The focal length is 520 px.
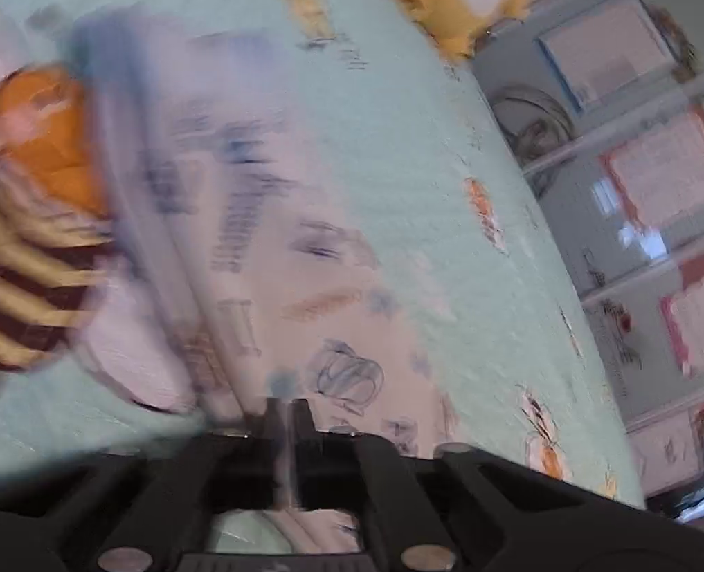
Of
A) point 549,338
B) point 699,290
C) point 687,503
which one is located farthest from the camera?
point 687,503

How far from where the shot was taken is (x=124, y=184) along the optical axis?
0.398 feet

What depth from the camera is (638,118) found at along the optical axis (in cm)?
205.3

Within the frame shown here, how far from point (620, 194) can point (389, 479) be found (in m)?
2.468

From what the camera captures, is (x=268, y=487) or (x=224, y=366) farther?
(x=224, y=366)

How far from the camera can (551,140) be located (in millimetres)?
2252

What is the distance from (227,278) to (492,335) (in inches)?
12.72

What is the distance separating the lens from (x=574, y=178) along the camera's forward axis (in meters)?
2.238

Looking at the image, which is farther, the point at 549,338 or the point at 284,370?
the point at 549,338

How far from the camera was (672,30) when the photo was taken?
188.4cm

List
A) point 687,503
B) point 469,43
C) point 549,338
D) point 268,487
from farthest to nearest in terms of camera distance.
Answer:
point 687,503, point 469,43, point 549,338, point 268,487

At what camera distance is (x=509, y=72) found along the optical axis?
226.5 cm

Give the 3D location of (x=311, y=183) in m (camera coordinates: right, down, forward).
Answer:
(-0.015, -0.039, 0.193)

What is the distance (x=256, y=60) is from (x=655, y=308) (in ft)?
8.055

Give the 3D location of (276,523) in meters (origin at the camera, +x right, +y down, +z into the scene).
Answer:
(-0.019, 0.063, 0.126)

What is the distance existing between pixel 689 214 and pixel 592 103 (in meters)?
0.689

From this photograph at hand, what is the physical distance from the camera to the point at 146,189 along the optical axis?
0.124m

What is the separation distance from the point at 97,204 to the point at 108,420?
56mm

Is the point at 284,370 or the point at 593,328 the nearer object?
the point at 284,370

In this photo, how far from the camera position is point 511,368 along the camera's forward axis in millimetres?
440

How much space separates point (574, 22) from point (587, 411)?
2068 millimetres

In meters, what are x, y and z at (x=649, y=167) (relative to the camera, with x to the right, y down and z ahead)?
(1.410, -0.541, 2.072)

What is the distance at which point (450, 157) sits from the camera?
22.81 inches
